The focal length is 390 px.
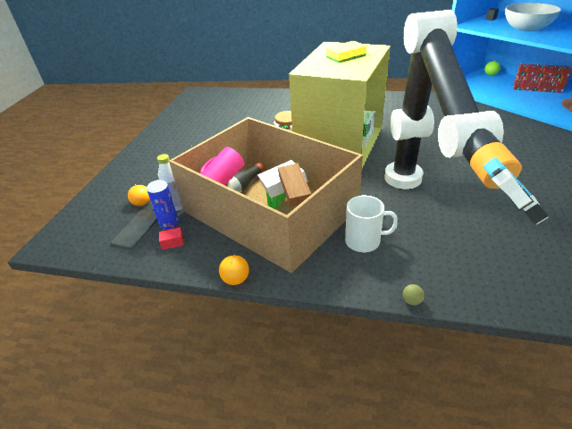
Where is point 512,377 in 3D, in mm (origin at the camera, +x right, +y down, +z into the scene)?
(815, 587, 1400)

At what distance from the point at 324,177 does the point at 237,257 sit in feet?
1.22

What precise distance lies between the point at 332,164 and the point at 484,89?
95.4 centimetres

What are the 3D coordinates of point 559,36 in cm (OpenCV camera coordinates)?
(93.3, -60.9, 132.9)

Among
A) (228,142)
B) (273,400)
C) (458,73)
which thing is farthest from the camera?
(273,400)

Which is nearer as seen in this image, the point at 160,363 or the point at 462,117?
the point at 462,117

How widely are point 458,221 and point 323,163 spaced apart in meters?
0.39

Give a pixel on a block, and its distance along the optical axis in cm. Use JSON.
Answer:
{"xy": [171, 238], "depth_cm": 99.0}

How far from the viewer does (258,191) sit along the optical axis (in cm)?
116.7

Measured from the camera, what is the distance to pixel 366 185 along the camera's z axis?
3.813 ft

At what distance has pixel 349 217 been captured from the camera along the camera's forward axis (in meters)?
0.91

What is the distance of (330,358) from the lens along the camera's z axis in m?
1.50

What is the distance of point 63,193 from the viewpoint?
2.49m

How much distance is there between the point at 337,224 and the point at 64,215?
0.79 m

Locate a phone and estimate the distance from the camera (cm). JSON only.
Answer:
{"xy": [135, 230], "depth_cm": 105.7}

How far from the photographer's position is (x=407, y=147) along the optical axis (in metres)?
1.07

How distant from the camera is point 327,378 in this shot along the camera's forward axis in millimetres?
1441

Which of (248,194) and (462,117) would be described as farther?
(248,194)

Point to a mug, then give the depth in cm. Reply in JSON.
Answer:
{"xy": [222, 166], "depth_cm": 99.3}

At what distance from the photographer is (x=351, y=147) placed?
45.89 inches

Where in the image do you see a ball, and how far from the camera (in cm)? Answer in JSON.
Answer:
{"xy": [413, 294], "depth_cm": 79.8}
